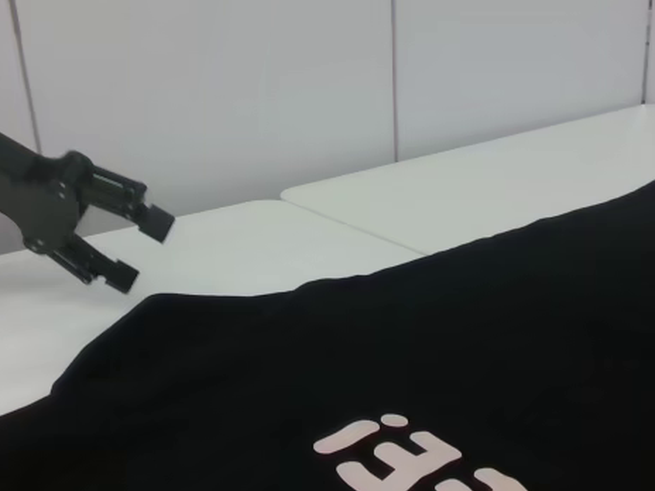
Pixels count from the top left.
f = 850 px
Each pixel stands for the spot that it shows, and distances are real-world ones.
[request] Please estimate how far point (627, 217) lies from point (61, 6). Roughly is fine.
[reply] 53 cm
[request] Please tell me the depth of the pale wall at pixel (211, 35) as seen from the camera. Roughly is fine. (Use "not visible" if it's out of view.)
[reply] 85 cm
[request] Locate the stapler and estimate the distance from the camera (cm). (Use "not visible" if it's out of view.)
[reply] not visible
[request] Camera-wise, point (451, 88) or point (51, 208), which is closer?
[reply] point (51, 208)
